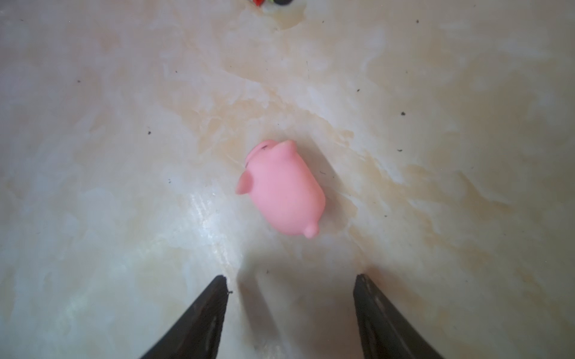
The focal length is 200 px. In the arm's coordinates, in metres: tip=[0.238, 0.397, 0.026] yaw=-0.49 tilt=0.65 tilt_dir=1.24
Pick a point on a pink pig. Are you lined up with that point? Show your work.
Pink pig: at (278, 181)
Going straight down, the gripper lands at: (291, 280)
Gap right in the picture: about -0.003 m
Gap up in the picture: about 0.045 m
Picture right, in the arm's axes = (cos(yaw), sin(yaw)) = (cos(-0.49), sin(-0.49)) = (0.882, -0.471)
Picture up, in the arm's axes = (-sin(yaw), cos(yaw)) = (0.471, 0.882)
Move = gap right * picture right + gap up * picture up = -0.003 * (0.882, -0.471) + 0.045 * (0.471, 0.882) = (0.019, 0.041) m
Target = tip + move = (0.238, 0.397) + (0.019, 0.041) = (0.257, 0.438) m
Distance to move = sqrt(0.019^2 + 0.041^2) = 0.045 m
Lined up (within 0.02 m)? 0.045 >= 0.02, so no
